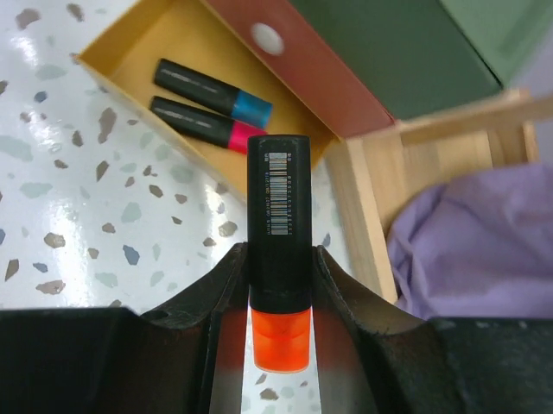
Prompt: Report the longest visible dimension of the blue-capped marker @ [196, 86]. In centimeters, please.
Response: 10.5 cm.

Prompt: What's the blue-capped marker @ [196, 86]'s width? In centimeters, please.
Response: 2.5 cm.

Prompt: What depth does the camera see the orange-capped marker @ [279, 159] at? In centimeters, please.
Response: 12.4 cm.

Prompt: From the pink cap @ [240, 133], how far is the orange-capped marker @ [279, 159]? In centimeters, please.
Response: 19.2 cm.

